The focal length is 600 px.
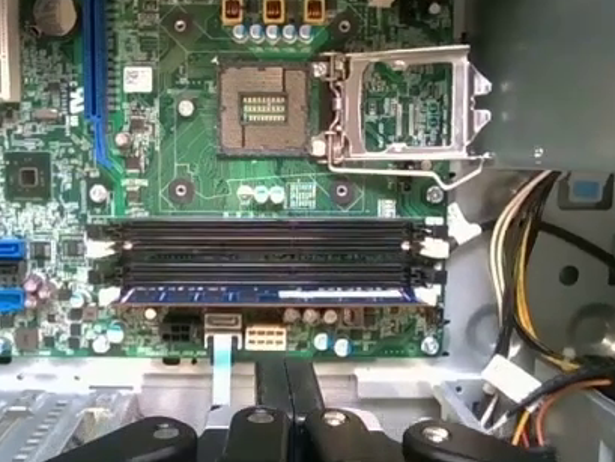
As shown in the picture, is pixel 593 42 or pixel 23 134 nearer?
pixel 593 42

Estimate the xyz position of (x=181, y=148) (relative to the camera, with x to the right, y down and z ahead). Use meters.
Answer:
(-0.059, -0.039, 0.271)

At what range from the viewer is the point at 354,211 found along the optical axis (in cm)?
28.3

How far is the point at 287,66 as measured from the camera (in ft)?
0.889

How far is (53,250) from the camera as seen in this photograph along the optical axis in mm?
272

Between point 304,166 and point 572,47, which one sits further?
point 304,166

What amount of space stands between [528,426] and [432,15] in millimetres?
190

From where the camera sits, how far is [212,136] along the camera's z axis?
0.892 feet

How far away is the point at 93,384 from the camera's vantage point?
0.293m

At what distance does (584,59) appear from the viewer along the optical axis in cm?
18.9

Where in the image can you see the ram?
(271, 292)

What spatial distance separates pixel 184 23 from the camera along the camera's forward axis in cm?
26.4

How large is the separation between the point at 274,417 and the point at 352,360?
0.615 feet

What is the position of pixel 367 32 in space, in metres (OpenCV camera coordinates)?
(0.027, -0.091, 0.273)

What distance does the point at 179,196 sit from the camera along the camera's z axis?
0.274 meters

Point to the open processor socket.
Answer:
(271, 109)

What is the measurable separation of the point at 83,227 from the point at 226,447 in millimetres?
195

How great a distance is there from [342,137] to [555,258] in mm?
124
